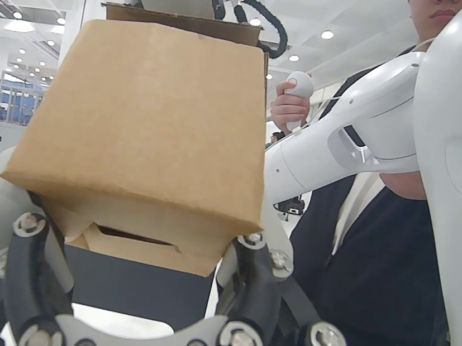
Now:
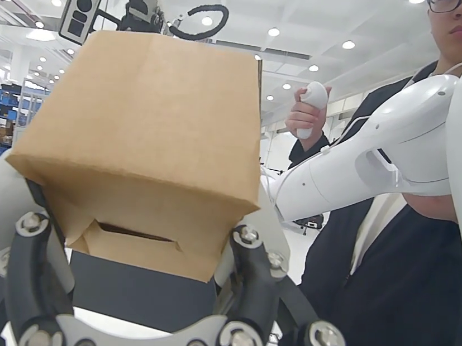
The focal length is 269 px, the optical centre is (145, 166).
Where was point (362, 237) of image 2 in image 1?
[343, 219]
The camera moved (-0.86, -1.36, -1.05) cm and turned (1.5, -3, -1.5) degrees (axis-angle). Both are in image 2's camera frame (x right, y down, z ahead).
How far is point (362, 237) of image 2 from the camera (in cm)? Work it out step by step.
Same point in image 1: (343, 219)
Lens distortion: too large to triangulate
Depth by eye ≈ 57.6 cm
